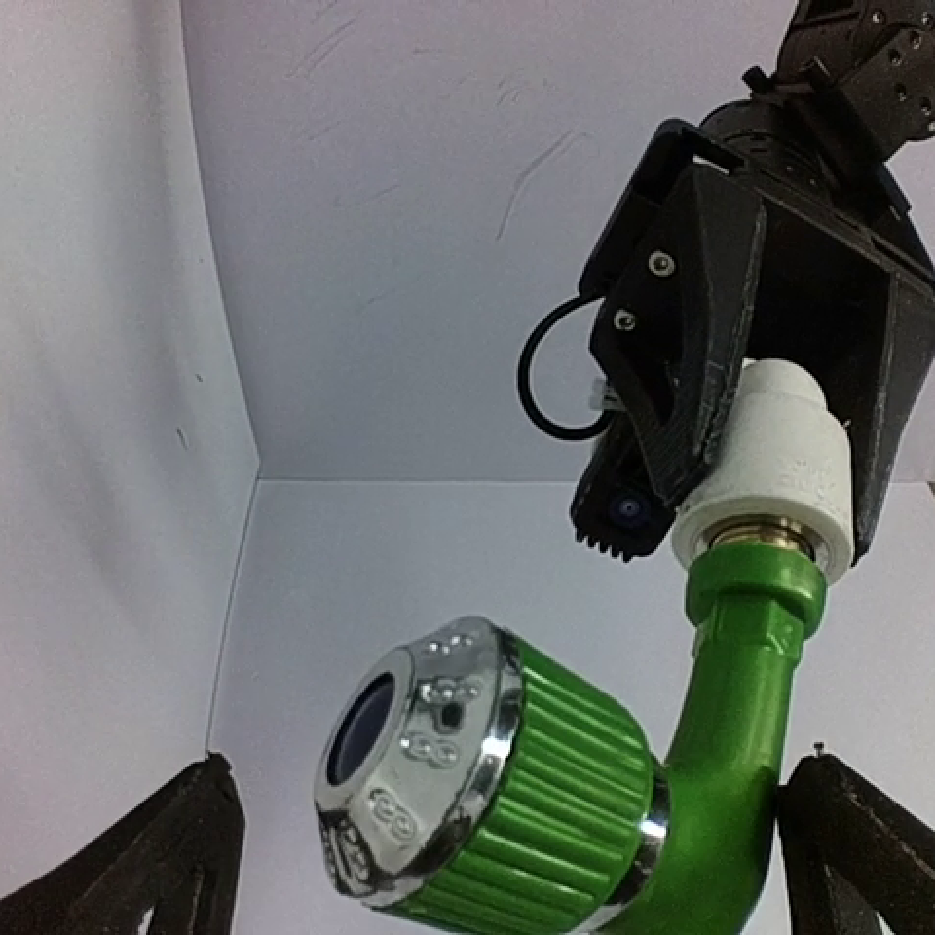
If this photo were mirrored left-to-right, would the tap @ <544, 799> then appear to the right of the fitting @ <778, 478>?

yes

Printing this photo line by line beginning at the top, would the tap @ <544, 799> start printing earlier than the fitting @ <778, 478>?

no

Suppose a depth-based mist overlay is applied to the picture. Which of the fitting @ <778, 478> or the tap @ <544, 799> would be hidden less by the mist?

the tap

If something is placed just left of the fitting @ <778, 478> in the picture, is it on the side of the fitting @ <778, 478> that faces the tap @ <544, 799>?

yes

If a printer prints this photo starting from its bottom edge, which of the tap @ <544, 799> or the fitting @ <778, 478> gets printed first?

the tap

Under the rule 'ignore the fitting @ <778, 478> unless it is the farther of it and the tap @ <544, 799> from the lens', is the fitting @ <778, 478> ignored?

no

